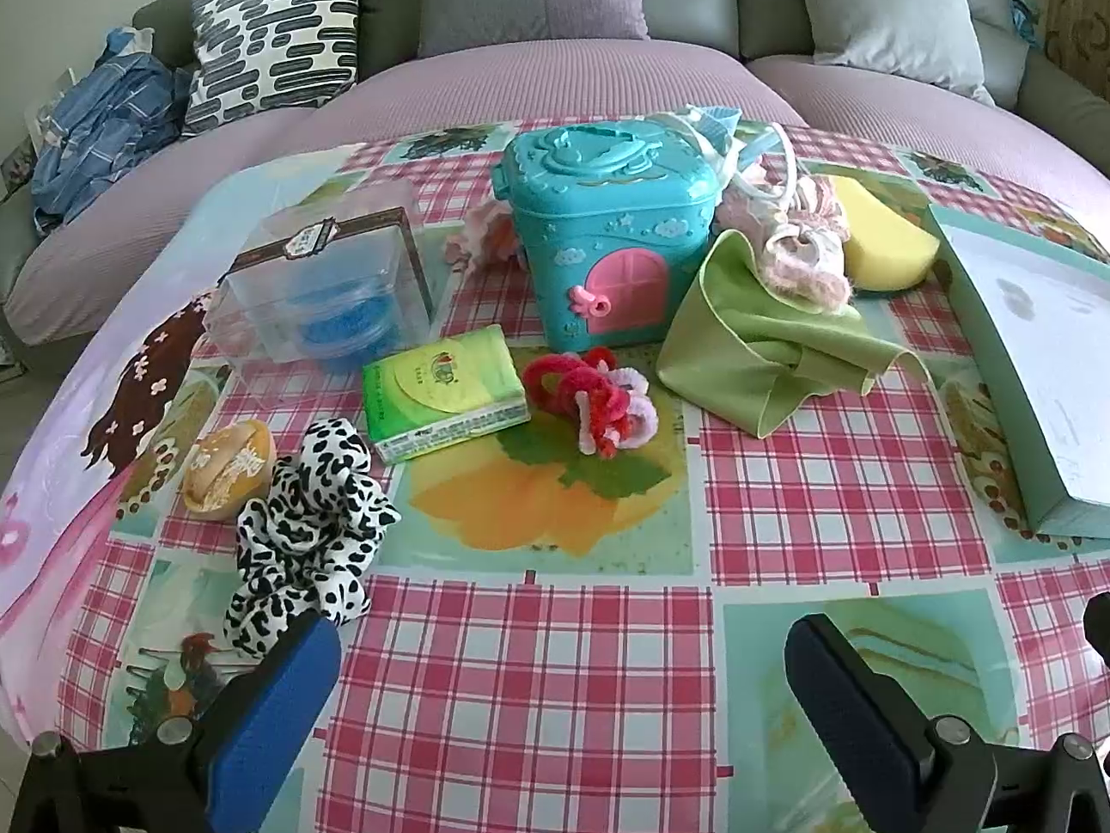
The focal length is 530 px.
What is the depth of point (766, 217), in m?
0.211
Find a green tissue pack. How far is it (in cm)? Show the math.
Pixel: (449, 390)
Opposite edges: (367, 416), (515, 370)
Apparent size = √((515 - 367)² + (416 - 370)²) = 155 px
Actual size ≈ 6.2 cm
Distance = focal length · actual size / apparent size = 530 · 6.2 / 155 = 21.2 cm
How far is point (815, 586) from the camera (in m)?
0.165
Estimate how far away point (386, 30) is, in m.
0.759
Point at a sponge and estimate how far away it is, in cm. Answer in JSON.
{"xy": [888, 254], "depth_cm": 22.8}
